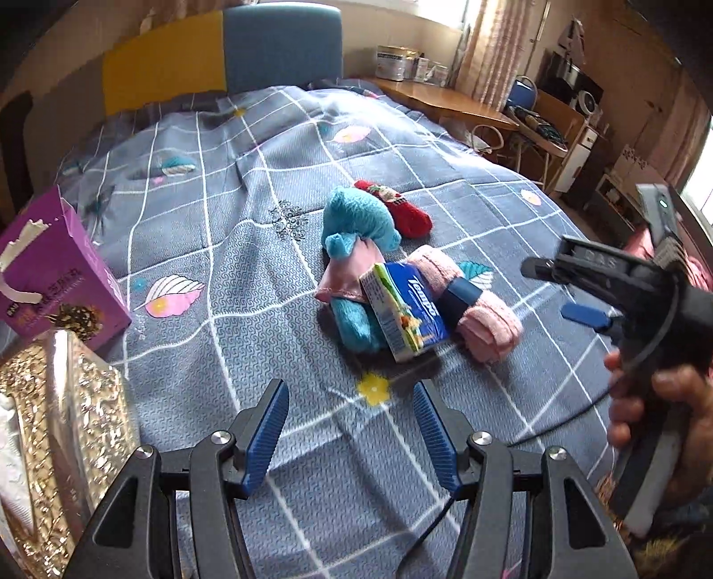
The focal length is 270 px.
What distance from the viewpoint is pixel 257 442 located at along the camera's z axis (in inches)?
2.80

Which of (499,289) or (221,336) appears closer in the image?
(221,336)

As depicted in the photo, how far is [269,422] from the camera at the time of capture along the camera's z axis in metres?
0.084

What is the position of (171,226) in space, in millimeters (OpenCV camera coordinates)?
(-223, -106, 278)

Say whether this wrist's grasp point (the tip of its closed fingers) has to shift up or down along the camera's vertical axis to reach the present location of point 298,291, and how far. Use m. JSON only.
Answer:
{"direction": "up", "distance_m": 0.052}

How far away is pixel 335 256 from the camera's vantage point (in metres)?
0.211

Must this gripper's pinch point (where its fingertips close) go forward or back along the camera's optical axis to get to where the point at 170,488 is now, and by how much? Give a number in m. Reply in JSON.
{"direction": "back", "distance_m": 0.077}

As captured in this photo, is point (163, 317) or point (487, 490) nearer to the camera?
point (487, 490)

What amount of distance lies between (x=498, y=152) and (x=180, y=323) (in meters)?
1.901

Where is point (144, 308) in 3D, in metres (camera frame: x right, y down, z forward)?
(-0.202, -0.002, 0.214)

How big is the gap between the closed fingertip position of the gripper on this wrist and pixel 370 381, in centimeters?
8.4

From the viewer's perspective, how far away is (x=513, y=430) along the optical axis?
0.193 m

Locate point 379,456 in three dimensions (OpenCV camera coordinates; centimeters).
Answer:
(2.1, 10.5, 17.7)

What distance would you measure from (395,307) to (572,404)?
228mm

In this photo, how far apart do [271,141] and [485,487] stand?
0.471 meters

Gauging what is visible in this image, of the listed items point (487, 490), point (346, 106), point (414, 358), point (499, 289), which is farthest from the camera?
point (346, 106)

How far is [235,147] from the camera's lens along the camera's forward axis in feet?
1.346

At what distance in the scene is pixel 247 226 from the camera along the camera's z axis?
263 mm

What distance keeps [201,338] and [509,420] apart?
27.2 centimetres

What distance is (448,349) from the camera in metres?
0.234

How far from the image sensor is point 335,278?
8.58 inches

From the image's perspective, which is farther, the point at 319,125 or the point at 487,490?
the point at 319,125

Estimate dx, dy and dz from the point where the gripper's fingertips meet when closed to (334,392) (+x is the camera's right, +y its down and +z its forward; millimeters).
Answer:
(-11, 27, 71)

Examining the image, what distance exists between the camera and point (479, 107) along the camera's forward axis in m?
0.824

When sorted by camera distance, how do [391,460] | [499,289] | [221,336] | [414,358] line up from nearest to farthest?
[391,460] < [221,336] < [414,358] < [499,289]

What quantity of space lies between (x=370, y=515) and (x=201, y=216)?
357 mm

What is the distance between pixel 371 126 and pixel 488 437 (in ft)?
1.630
